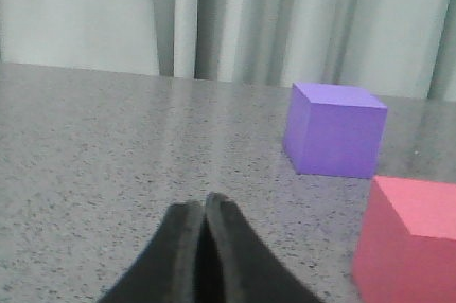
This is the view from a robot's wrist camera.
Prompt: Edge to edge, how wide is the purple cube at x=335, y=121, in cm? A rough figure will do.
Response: 8 cm

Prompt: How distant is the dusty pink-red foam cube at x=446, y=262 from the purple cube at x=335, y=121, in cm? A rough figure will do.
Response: 18 cm

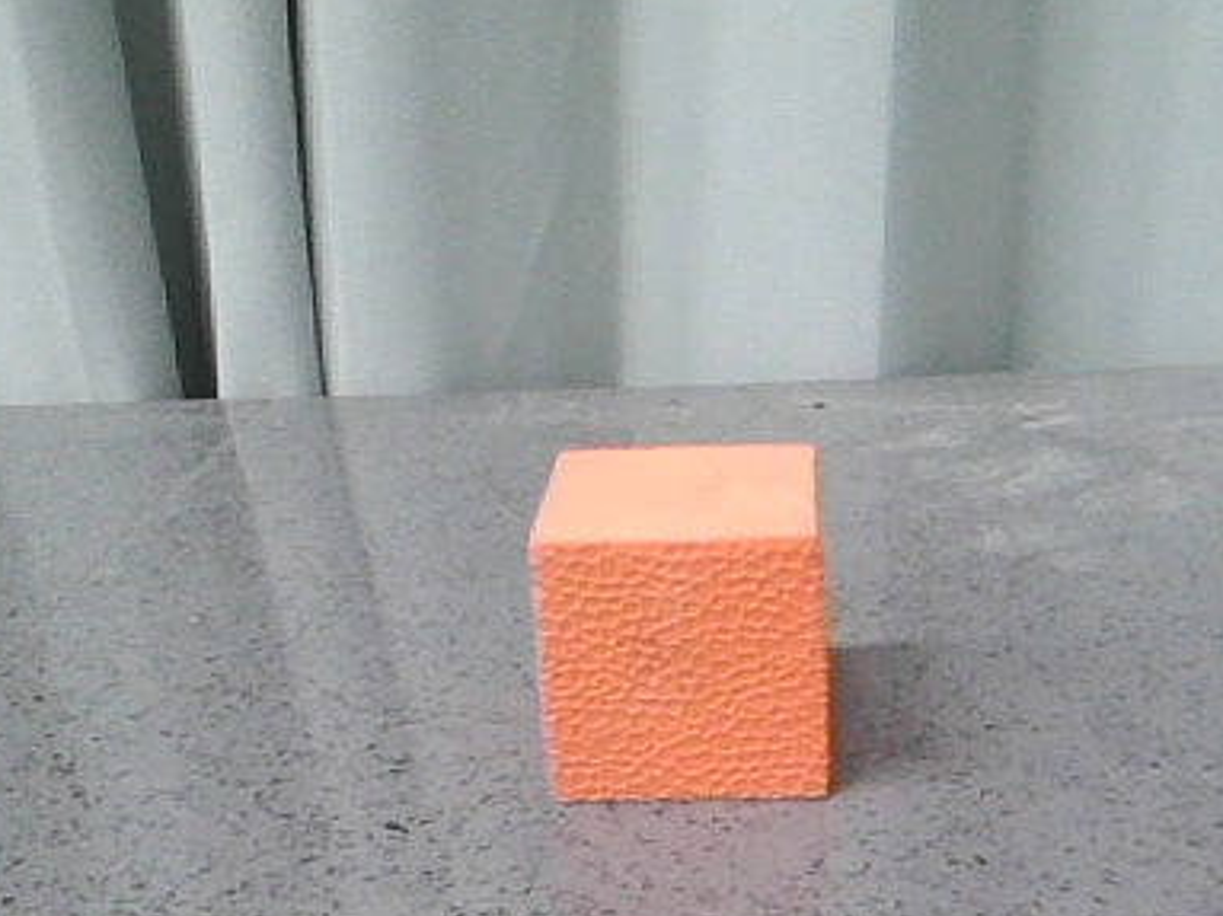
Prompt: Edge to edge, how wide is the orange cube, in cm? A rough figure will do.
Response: 6 cm

